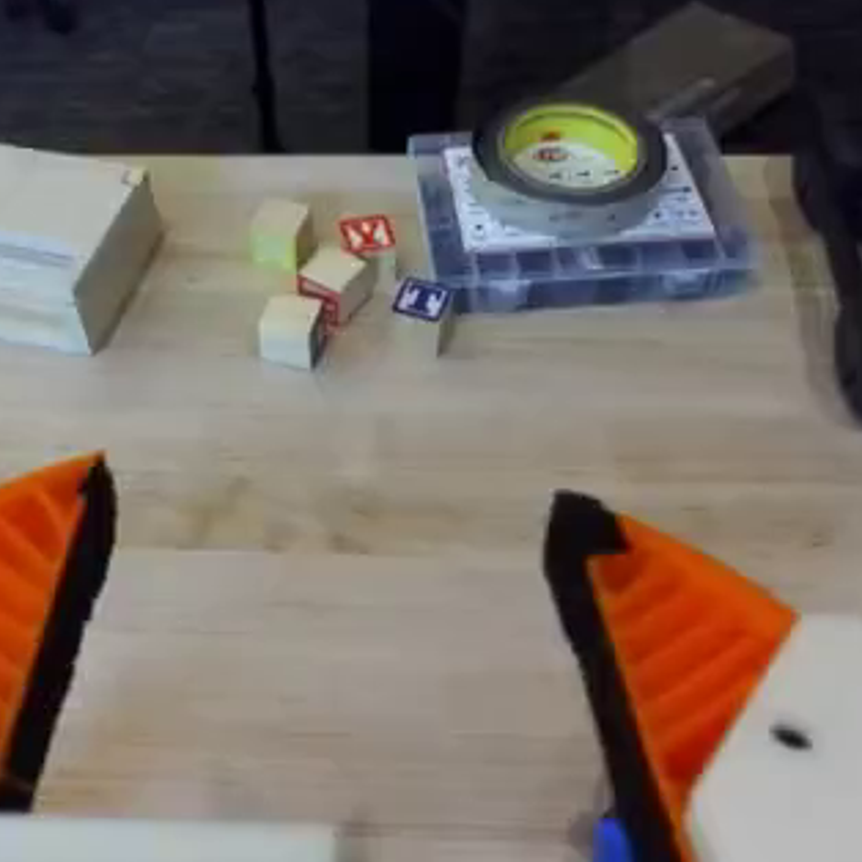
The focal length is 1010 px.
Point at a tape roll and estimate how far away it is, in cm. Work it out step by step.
Location: (572, 155)
Endpoints: (474, 148), (660, 181)
Size in the image = sqrt((660 - 474)^2 + (181 - 148)^2) = 189 px
True size: about 10.8 cm
Distance = focal length * true size / size in the image = 1010 * 10.8 / 189 = 57.7 cm
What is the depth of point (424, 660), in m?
0.47
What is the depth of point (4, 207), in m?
0.59
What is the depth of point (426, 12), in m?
1.52
